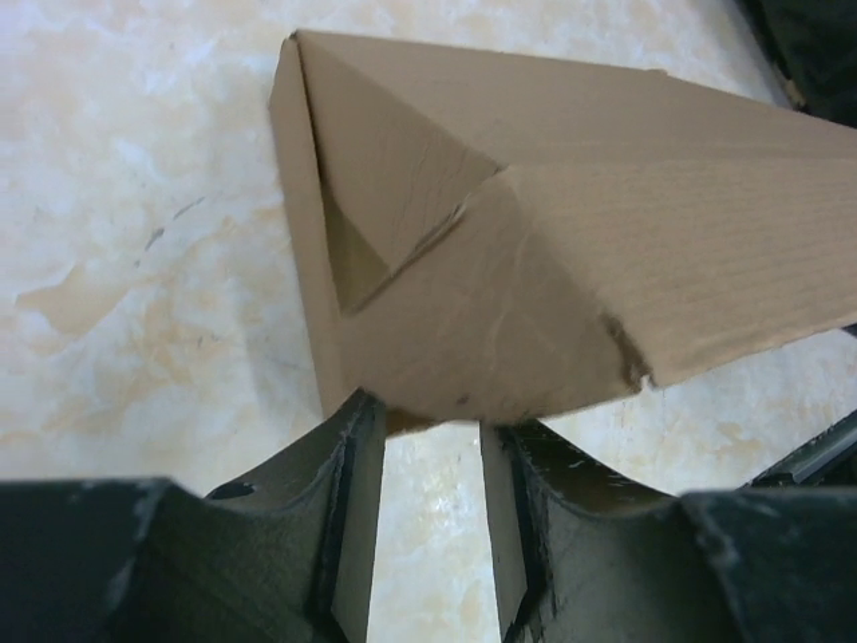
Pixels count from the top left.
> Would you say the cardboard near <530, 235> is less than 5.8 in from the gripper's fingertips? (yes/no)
yes
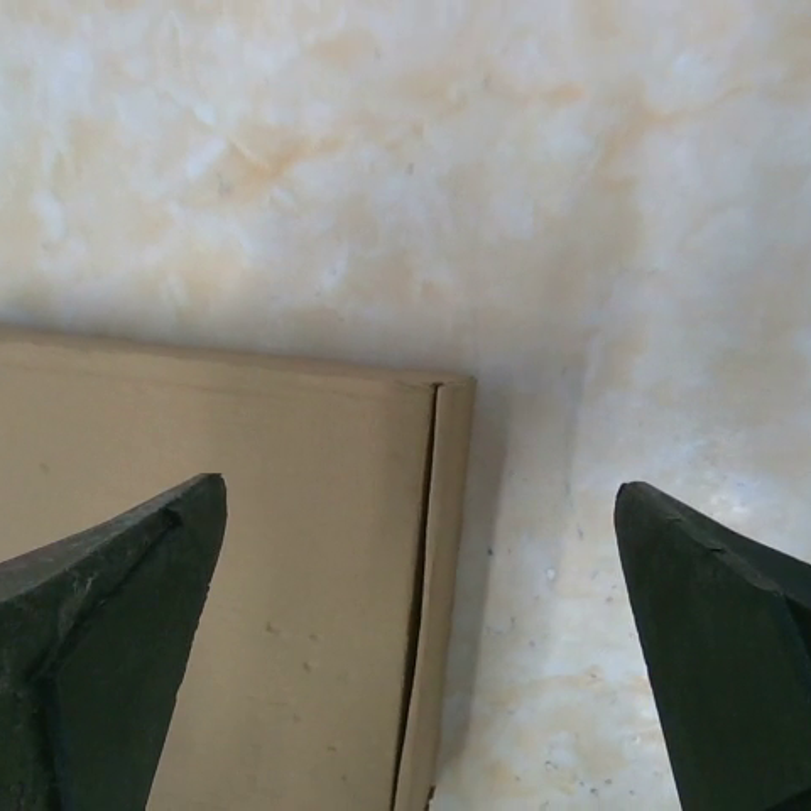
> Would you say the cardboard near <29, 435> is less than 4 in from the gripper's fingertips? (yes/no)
no
